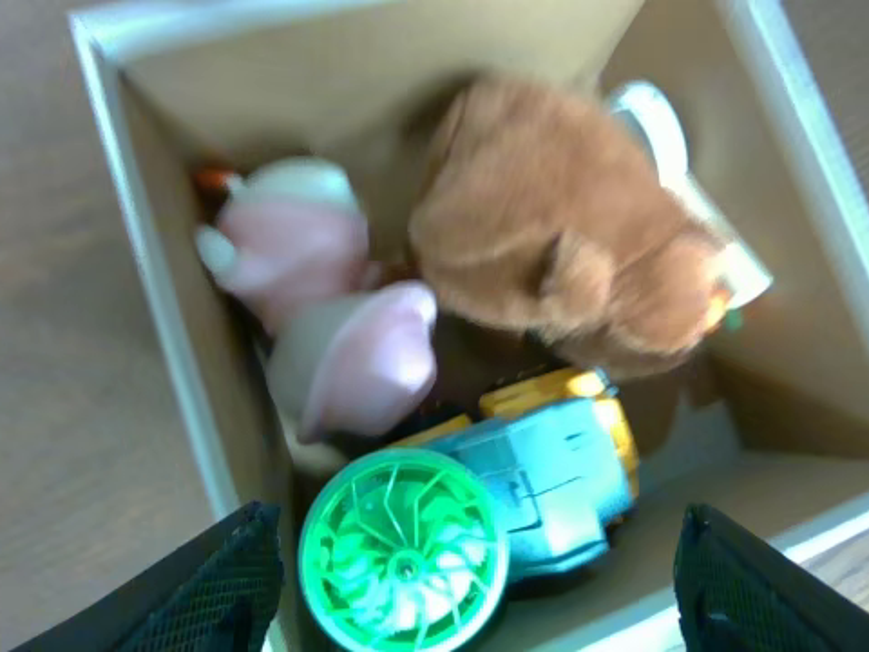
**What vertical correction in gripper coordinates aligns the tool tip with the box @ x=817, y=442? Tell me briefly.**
You'd move 2.2 inches down.

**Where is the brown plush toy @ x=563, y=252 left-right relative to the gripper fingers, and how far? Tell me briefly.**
Roughly 1.1 inches to the right.

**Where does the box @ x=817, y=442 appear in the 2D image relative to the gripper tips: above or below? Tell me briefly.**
In the 2D image, the box @ x=817, y=442 is above the gripper tips.

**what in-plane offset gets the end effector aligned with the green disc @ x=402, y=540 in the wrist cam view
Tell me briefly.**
Translate 0.6 inches to the left and 1.5 inches down.

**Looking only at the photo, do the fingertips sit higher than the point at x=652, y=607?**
Yes.

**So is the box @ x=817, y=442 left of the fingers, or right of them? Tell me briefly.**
That's right.

